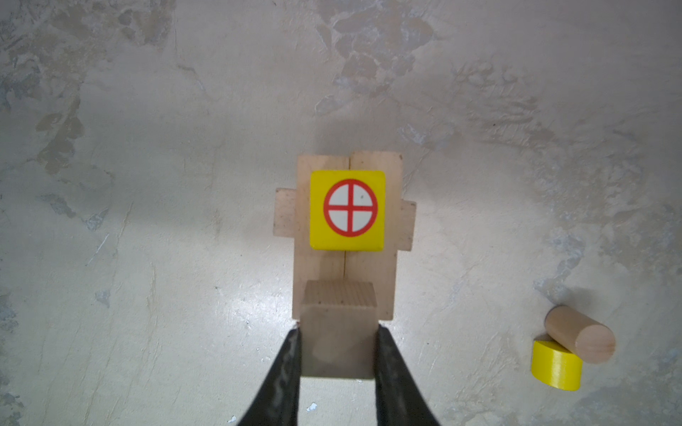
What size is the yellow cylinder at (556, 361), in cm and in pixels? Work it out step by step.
Physical size ≈ 3.4 cm
Edges: (554, 387), (559, 344)
Size in the image = √((559 - 554)² + (387 - 344)²) = 43 px
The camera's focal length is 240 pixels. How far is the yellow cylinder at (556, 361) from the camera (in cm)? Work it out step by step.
Distance from the camera = focal length × physical size / size in the image = 240 × 3.4 / 43 = 19.0 cm
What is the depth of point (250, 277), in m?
0.224
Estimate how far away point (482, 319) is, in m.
0.214
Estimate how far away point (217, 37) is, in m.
0.212
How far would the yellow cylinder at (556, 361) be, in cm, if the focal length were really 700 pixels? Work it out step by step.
Distance from the camera = focal length × physical size / size in the image = 700 × 3.4 / 43 = 55.3 cm
